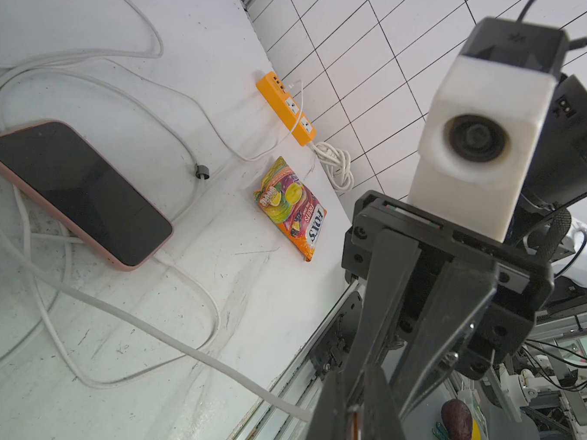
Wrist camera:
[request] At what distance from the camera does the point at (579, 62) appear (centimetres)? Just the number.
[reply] 47.3
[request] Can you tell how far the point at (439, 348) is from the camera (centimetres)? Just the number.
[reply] 10.3
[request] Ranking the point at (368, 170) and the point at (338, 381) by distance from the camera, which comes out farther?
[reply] point at (368, 170)
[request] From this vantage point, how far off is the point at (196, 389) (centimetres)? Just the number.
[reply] 33.6
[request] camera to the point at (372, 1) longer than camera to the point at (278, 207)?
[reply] Yes.
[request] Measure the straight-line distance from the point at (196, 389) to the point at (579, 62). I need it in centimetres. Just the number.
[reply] 80.5
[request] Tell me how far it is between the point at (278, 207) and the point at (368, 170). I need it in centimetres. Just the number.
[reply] 31.4
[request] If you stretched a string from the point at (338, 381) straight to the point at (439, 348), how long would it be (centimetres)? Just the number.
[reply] 4.5
